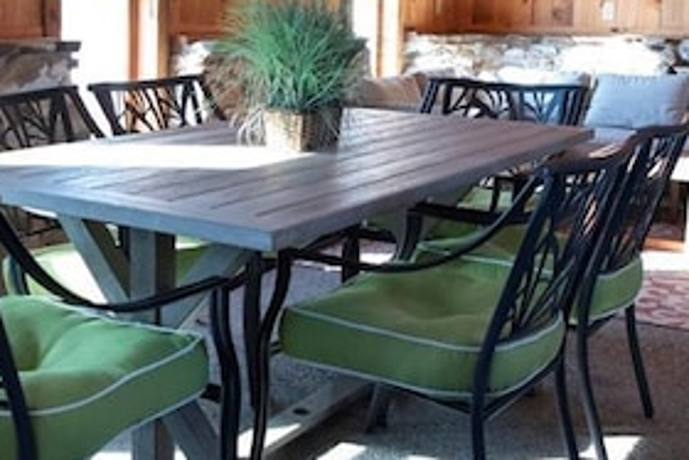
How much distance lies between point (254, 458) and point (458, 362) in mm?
606

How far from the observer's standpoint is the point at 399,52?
22.7 ft

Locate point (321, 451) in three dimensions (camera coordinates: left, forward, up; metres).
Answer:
(0.07, 2.90, -0.58)

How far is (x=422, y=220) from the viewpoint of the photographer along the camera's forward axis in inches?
130

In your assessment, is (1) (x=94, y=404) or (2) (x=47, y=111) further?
(2) (x=47, y=111)

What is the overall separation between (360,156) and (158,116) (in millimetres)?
1244

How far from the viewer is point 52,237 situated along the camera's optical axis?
3894 mm

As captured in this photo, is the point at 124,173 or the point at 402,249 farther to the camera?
the point at 402,249

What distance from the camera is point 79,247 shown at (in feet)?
7.44

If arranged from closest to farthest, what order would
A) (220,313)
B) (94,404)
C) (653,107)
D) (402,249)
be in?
1. (94,404)
2. (220,313)
3. (402,249)
4. (653,107)

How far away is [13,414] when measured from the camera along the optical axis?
177 centimetres

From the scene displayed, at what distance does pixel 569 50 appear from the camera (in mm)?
7081

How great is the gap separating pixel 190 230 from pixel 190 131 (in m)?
1.25

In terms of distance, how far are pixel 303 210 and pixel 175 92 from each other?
98.9 inches

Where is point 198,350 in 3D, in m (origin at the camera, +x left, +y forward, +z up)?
(0.29, 2.12, -0.24)

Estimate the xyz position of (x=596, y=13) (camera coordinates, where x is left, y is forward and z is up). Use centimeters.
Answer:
(-167, 717, 145)

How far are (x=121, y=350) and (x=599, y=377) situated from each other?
6.45 feet

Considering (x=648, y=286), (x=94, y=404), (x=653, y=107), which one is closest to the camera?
(x=94, y=404)

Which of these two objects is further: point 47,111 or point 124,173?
point 47,111

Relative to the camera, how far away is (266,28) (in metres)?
2.65

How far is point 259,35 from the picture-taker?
2646 mm

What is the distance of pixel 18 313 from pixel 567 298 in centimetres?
123

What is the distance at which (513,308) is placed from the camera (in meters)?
2.29
